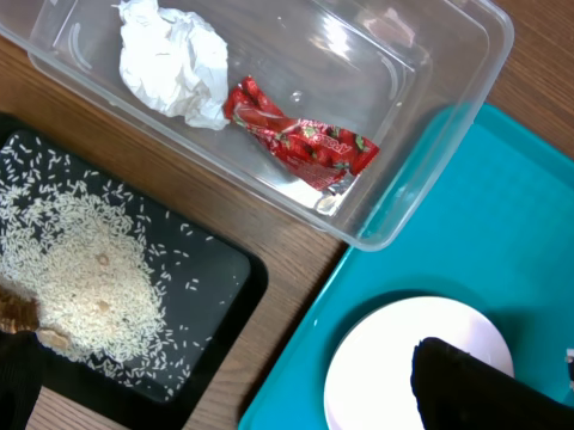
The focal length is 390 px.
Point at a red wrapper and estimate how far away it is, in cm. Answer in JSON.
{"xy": [322, 151], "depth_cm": 30.8}
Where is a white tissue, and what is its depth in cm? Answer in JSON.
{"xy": [173, 59], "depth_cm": 30.5}
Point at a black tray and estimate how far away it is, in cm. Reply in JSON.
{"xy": [213, 309], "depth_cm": 36.5}
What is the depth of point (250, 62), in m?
0.344
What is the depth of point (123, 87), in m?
0.340
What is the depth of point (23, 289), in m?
0.350
